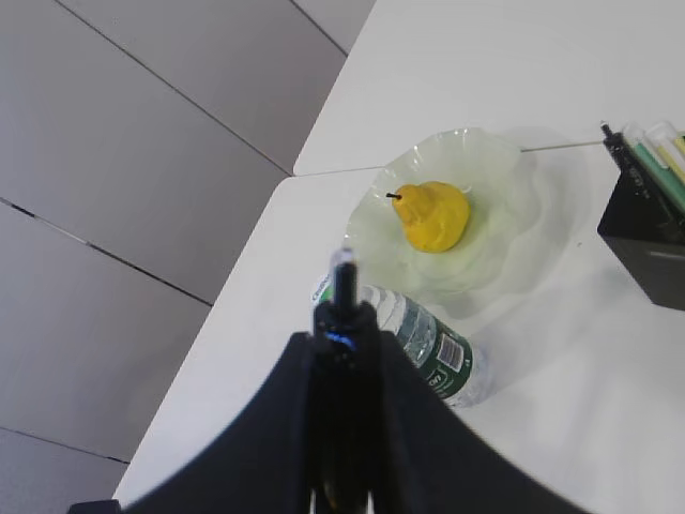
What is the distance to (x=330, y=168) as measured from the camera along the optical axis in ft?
2.754

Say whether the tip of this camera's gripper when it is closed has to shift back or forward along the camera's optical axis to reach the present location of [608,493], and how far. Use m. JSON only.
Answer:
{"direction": "forward", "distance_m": 0.225}

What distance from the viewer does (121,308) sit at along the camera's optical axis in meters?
1.226

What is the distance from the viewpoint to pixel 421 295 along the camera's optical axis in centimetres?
54.8

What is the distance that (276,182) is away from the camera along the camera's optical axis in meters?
1.477

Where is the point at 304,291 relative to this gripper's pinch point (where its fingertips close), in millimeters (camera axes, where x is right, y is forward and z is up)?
(-53, 587, -49)

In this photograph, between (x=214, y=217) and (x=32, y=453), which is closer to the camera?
(x=32, y=453)

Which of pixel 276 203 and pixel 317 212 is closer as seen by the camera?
pixel 317 212

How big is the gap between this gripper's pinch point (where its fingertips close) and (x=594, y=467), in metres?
0.321

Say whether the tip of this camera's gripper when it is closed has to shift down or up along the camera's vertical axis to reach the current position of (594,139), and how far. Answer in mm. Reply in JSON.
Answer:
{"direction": "up", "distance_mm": 118}

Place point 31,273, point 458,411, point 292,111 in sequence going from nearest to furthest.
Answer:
point 458,411 → point 31,273 → point 292,111

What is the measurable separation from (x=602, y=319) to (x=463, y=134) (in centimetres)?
24.0

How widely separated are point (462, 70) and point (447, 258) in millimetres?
307

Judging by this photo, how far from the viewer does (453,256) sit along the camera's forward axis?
21.50 inches

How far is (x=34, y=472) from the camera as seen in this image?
3.737ft

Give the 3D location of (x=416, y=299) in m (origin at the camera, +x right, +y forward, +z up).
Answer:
(0.075, 0.545, -0.065)

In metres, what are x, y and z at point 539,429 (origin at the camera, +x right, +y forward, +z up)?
(0.147, 0.398, -0.145)

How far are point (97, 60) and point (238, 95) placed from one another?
34.4cm

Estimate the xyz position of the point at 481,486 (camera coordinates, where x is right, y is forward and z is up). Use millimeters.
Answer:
(16, 64, -30)

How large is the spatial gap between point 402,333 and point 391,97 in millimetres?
523

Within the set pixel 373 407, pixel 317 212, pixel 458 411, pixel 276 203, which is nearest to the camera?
pixel 373 407

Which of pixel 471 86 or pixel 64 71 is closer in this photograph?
pixel 471 86

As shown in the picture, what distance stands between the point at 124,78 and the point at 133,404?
76.2 centimetres

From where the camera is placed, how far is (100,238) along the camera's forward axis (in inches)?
47.01

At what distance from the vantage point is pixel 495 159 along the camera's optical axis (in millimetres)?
529

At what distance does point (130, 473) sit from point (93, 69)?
2.824 ft

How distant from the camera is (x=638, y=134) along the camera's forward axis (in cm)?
33.5
